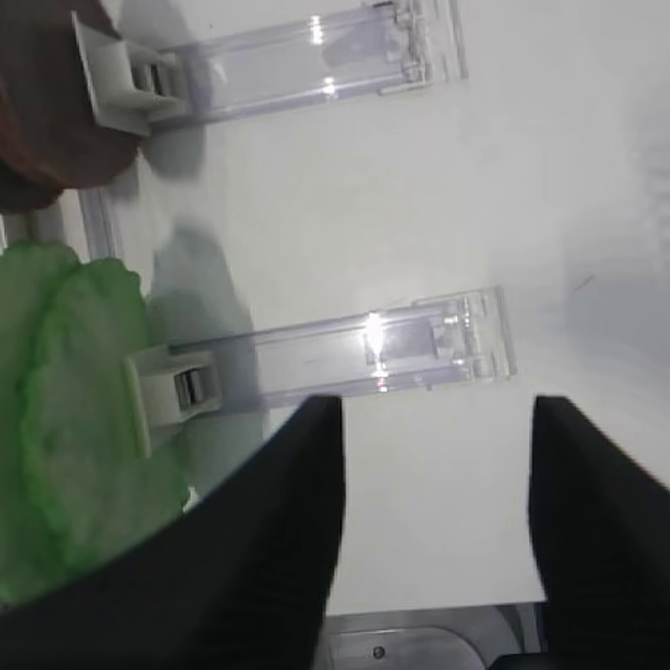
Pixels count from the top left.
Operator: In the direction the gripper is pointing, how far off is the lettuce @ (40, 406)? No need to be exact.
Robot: around 3 inches
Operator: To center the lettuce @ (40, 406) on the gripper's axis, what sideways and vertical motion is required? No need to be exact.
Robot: left: 5 inches; down: 2 inches
